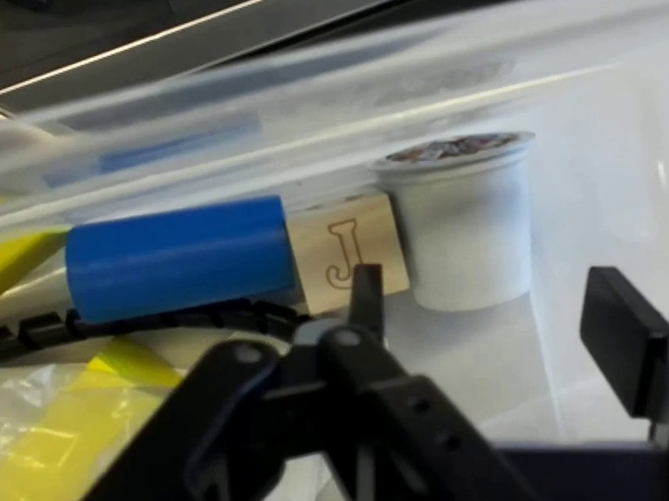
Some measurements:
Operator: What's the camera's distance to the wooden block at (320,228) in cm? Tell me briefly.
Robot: It's about 18.8 cm away.
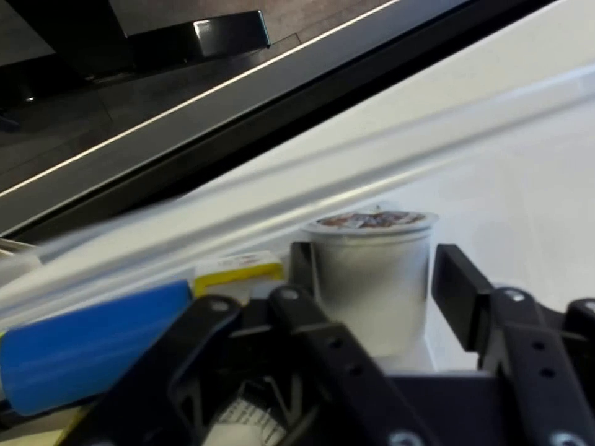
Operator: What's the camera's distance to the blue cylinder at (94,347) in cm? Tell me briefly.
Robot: It's about 15.4 cm away.
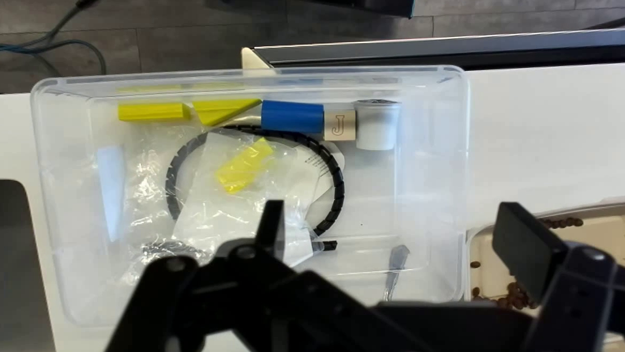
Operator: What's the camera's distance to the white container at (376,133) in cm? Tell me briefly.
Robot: It's about 39.9 cm away.
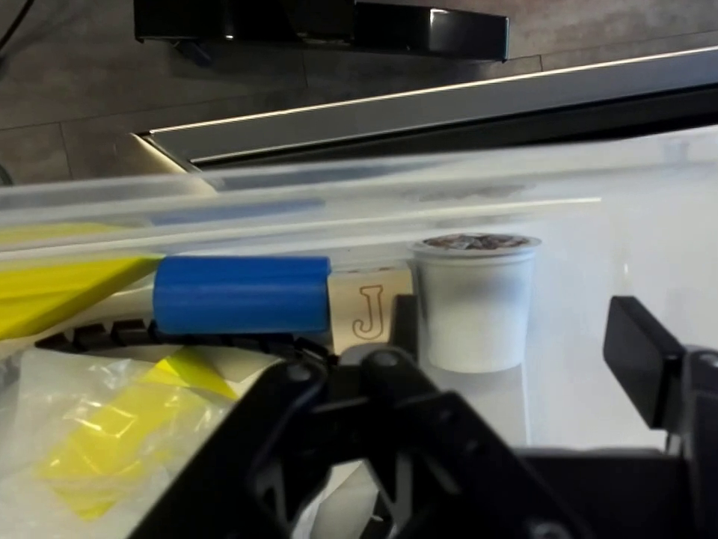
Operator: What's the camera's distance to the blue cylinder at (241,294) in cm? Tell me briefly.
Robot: It's about 20.6 cm away.
